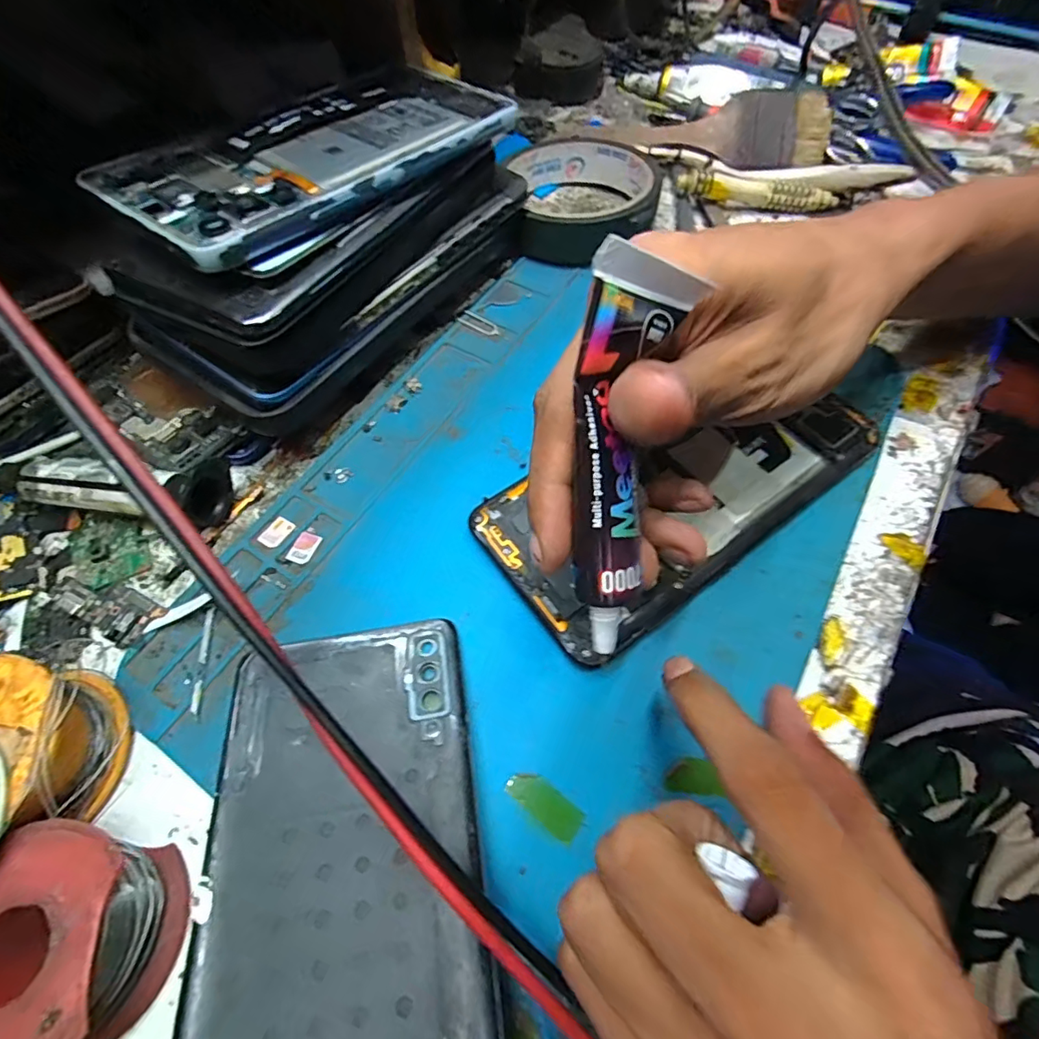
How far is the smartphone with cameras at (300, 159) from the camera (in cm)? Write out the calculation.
Edge pixels: (139, 226), (513, 100)
Physical size ~ 15.1 cm
Size in pixels = sqrt((513 - 139)**2 + (226 - 100)**2) = 395 px
Focal length ~ 510 px
Depth = focal length * physical size / size in pixels = 510 * 15.1 / 395 = 19.5 cm
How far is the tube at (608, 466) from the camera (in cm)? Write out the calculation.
Edge pixels: (684, 271), (595, 653)
Physical size ~ 9.5 cm
Size in pixels = sqrt((684 - 595)**2 + (653 - 271)**2) = 392 px
Depth = focal length * physical size / size in pixels = 510 * 9.5 / 392 = 12.4 cm
